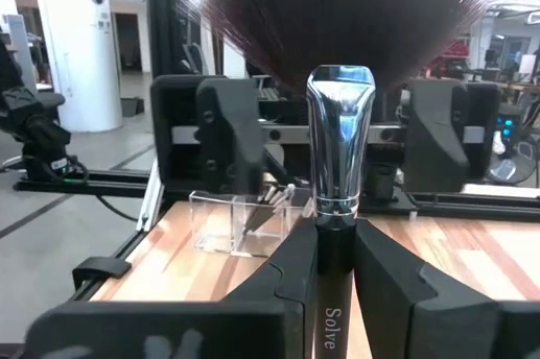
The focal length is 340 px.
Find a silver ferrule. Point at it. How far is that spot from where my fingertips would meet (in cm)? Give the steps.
Where the fingertips would meet: pixel (334, 231), depth ≈ 10.9 cm
Silver ferrule: pixel (341, 84), depth ≈ 9.0 cm
Forward = object depth - fingertip depth = 9.0 - 10.9 = -1.9 cm
Right of the fingertips ≈ 0.0 cm
Down from the fingertips ≈ -4.2 cm
Distance = √(forward² + right² + down²) = √((-1.9)² + 0.0² + (-4.2)²) = 4.6 cm
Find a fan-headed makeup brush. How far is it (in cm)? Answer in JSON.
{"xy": [341, 39], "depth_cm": 9.9}
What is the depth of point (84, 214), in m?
2.19
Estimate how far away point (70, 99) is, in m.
3.61
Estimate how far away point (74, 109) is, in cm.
364.7
